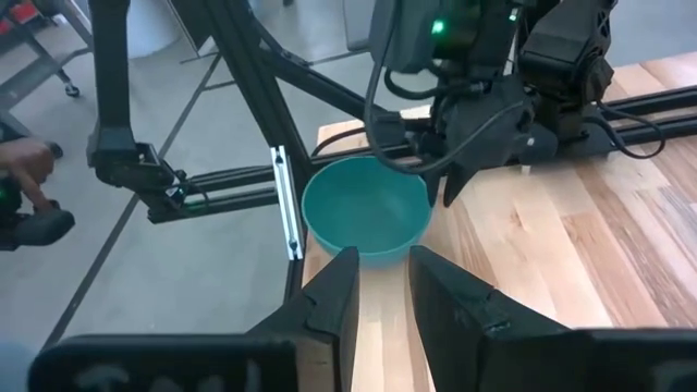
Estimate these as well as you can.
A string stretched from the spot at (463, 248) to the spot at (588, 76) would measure 23 cm.
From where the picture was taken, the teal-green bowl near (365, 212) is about 46 cm away.
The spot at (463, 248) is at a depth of 42 cm.
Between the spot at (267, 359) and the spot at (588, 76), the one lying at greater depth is the spot at (588, 76).
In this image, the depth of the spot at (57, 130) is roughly 304 cm.
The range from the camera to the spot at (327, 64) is 265 cm.
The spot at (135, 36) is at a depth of 346 cm.
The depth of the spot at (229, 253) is 163 cm.
